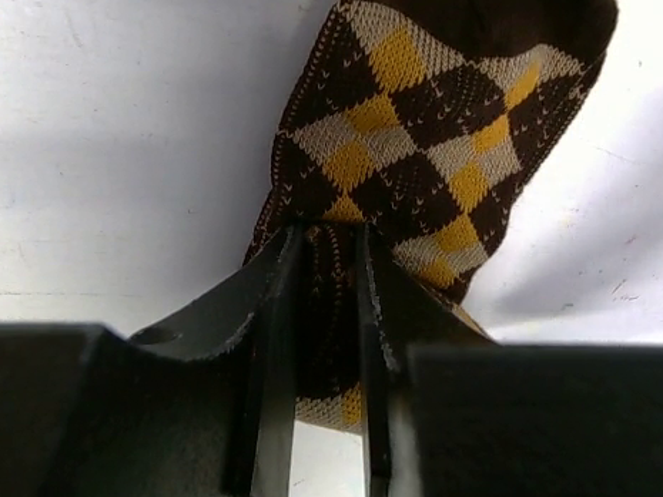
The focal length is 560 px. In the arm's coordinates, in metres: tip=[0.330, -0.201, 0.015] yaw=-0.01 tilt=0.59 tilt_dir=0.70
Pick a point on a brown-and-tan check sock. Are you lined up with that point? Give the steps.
Brown-and-tan check sock: at (456, 61)
Spot straight below the gripper: (332, 232)
Error right in the picture ~ 0.032 m
Error up in the picture ~ 0.044 m
Picture right, in the arm's axes = (cos(yaw), sin(yaw)) = (cos(-0.01), sin(-0.01)) = (1.000, -0.010)
Picture up, in the arm's axes = (-sin(yaw), cos(yaw)) = (0.010, 1.000)
Move = error right * picture right + error up * picture up = 0.032 * (1.000, -0.010) + 0.044 * (0.010, 1.000) = (0.032, 0.044) m
Goal = tip + move = (0.330, -0.201) + (0.032, 0.044) = (0.362, -0.157) m
Distance to move = sqrt(0.032**2 + 0.044**2) = 0.054 m
Lined up (within 0.02 m)? 0.054 >= 0.02, so no
